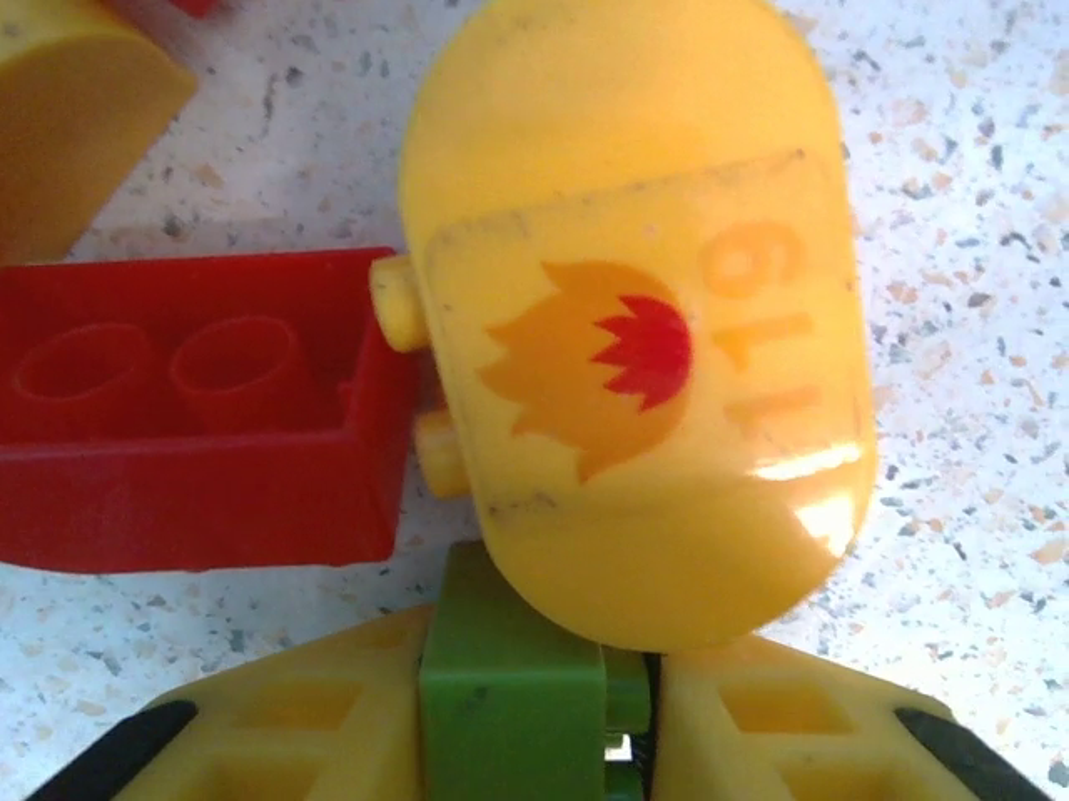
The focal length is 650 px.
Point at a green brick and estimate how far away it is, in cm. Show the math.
Location: (503, 691)
Edges: (420, 671), (643, 671)
Size in the image = 643 − 420 = 223 px
Physical size ≈ 2.4 cm
Depth = focal length × physical size ÷ size in the image = 650 × 2.4 ÷ 223 = 7.0 cm
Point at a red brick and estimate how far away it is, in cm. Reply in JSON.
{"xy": [202, 419], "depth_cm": 6.0}
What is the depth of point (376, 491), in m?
0.061
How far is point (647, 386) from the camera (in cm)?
5.8
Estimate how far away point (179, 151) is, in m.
0.083
